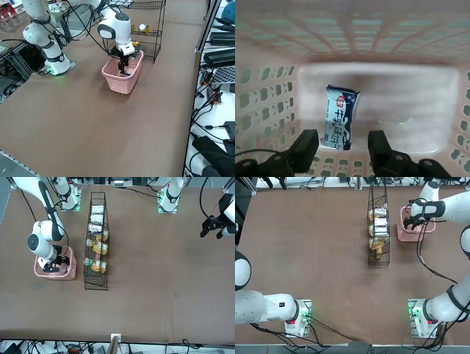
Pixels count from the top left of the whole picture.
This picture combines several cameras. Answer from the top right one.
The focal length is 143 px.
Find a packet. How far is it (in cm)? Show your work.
Location: (340, 118)
Edge pixels: (333, 148), (343, 88)
Apparent span = √((343 - 333)² + (148 - 88)²) = 61 px
True span ≈ 8.8 cm
Depth = focal length · true span / apparent span = 143 · 8.8 / 61 = 20.6 cm
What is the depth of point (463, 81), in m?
0.191
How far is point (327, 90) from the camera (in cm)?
20.4
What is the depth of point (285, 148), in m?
0.193
